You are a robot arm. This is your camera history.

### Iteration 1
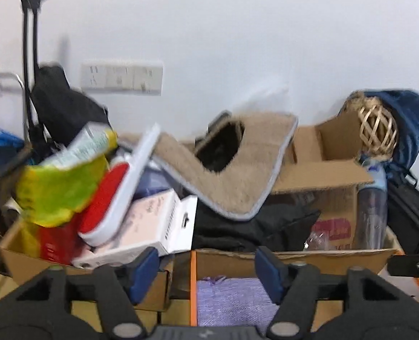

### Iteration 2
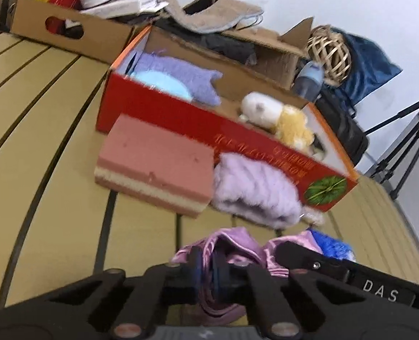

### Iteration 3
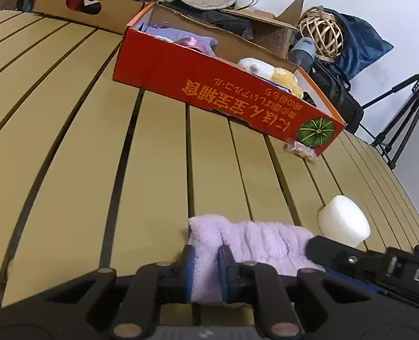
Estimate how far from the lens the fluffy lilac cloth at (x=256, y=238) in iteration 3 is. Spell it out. sixteen centimetres
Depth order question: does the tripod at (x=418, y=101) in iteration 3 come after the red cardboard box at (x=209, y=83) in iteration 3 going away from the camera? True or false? true

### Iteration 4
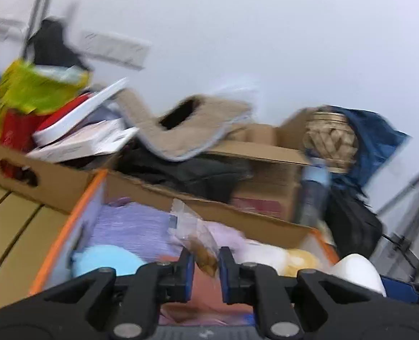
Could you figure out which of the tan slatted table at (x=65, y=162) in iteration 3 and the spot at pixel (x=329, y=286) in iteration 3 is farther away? the tan slatted table at (x=65, y=162) in iteration 3

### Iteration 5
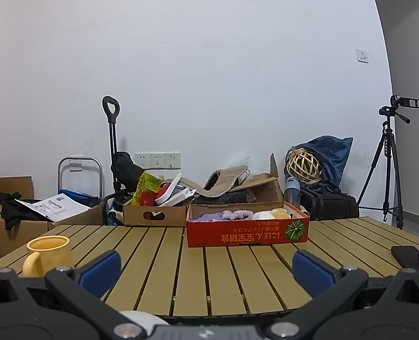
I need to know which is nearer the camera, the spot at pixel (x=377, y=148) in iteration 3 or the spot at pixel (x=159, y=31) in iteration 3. the spot at pixel (x=159, y=31) in iteration 3
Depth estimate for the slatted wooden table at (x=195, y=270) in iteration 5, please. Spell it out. fifty-four centimetres
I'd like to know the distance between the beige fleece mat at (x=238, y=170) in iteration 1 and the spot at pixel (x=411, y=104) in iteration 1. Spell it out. sixty-seven centimetres
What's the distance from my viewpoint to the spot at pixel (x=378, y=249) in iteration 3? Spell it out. thirty centimetres
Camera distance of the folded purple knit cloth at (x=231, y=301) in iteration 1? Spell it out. twenty-nine centimetres
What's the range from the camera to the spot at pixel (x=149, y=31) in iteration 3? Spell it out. forty-three centimetres
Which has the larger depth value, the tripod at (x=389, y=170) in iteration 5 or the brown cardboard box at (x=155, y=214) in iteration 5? the tripod
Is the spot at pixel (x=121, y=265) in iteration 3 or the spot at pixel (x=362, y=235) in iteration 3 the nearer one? the spot at pixel (x=121, y=265) in iteration 3
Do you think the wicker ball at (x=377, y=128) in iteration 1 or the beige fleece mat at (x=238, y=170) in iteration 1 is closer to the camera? the beige fleece mat
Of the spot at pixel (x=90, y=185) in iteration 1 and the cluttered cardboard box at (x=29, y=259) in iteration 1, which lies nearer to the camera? the cluttered cardboard box at (x=29, y=259) in iteration 1
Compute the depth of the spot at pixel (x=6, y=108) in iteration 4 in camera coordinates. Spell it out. twenty-eight centimetres
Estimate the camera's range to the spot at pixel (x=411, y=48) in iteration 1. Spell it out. seventy-four centimetres
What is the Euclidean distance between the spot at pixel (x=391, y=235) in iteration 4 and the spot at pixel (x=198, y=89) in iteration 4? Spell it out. one hundred twenty-two centimetres
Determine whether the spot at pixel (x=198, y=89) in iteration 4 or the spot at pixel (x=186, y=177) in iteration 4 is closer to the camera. the spot at pixel (x=186, y=177) in iteration 4
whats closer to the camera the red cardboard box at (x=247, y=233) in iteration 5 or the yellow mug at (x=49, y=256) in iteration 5 the yellow mug
